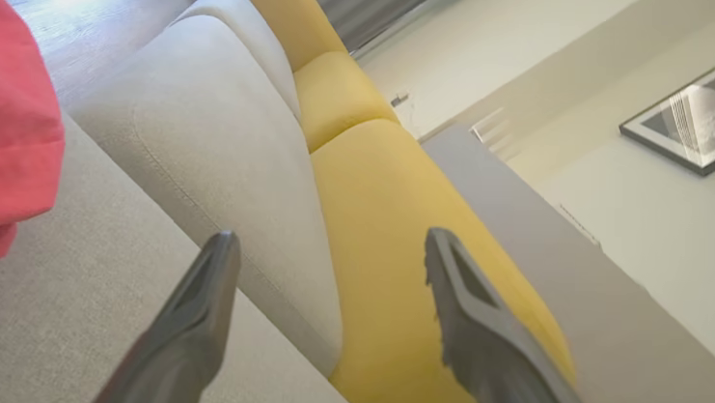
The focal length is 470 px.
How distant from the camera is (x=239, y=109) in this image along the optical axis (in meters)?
0.953

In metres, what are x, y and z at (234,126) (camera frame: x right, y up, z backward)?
(-0.225, 0.138, -0.850)

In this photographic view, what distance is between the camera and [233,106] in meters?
0.922

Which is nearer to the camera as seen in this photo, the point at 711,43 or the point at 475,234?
the point at 475,234

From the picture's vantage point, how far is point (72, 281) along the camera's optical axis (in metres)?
0.276

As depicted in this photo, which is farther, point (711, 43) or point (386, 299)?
point (711, 43)

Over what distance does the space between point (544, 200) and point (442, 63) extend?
137.0cm

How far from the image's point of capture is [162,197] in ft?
1.924

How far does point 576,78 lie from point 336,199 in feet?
4.376

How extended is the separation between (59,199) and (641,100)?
2.152m

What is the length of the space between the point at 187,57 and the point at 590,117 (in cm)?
171.8

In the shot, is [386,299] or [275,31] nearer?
[386,299]

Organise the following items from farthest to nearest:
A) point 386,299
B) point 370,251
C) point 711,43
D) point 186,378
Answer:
1. point 711,43
2. point 370,251
3. point 386,299
4. point 186,378

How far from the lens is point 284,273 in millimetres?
728

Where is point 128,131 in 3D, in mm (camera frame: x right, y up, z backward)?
(-289, 88, -576)

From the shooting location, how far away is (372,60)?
10.790 ft

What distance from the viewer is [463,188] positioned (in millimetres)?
1656

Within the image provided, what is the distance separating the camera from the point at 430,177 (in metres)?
1.267

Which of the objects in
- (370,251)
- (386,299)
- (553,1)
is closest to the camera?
(386,299)

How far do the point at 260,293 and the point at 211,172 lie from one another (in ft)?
0.625

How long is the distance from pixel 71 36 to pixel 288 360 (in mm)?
1242

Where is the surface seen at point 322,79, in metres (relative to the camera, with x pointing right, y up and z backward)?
(-0.176, 0.608, -2.345)

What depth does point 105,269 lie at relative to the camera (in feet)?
1.017
